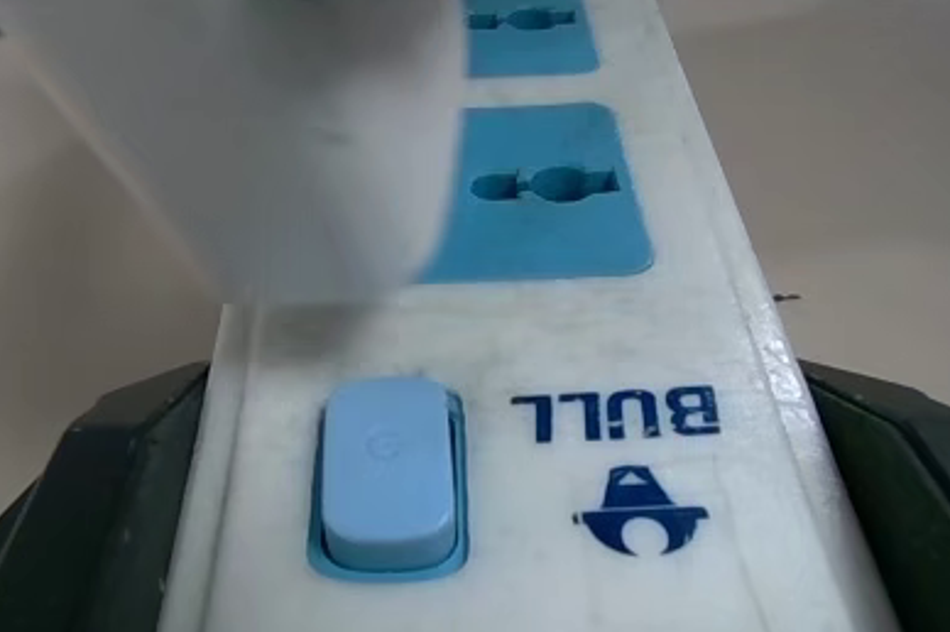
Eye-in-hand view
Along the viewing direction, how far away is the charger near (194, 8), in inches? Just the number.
2.2
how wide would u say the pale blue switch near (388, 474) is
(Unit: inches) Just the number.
0.5
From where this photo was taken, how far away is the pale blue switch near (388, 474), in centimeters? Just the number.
7.7
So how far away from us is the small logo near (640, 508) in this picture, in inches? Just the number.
3.0
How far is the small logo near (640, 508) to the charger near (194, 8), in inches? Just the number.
2.0
